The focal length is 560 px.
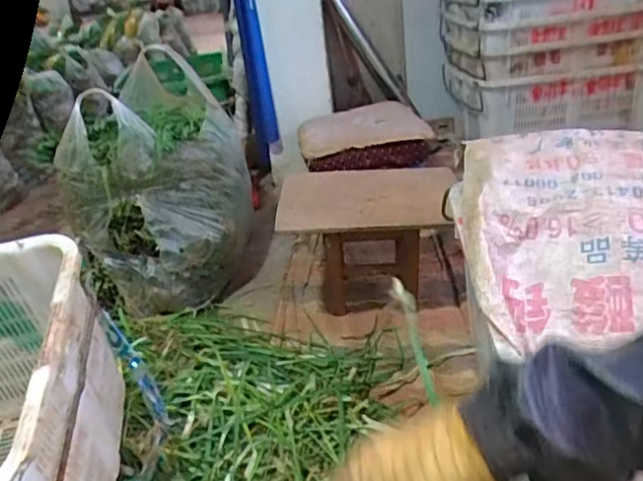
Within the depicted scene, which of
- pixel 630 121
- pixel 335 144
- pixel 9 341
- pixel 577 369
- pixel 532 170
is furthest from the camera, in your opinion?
pixel 630 121

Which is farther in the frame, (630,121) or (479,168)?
(630,121)

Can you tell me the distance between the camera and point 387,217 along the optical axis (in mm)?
1185

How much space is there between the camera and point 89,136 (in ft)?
4.254

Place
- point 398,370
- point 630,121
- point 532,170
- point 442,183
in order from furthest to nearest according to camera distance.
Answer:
1. point 630,121
2. point 442,183
3. point 398,370
4. point 532,170

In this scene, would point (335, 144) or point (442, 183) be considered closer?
point (442, 183)

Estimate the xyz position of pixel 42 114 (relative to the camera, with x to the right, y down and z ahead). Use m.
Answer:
(-1.236, -0.558, 2.468)

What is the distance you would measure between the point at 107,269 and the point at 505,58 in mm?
1323

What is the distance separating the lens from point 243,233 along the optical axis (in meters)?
1.488

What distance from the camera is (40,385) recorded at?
26.32 inches

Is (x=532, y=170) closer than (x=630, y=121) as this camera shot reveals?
Yes

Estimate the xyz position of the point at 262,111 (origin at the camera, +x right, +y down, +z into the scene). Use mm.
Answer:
(-206, -452, 1954)

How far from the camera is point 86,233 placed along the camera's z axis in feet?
4.514

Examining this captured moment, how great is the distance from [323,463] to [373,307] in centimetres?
50.2

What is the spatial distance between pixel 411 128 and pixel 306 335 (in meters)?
0.769

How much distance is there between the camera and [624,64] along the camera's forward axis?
1974mm

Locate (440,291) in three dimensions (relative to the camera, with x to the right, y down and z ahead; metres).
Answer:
(0.288, 0.123, 1.347)

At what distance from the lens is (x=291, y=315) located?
1360 mm

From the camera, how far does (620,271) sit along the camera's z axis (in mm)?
718

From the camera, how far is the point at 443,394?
109.1cm

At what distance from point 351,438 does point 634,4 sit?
177.0cm

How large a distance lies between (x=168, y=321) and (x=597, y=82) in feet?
5.247

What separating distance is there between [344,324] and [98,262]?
634mm
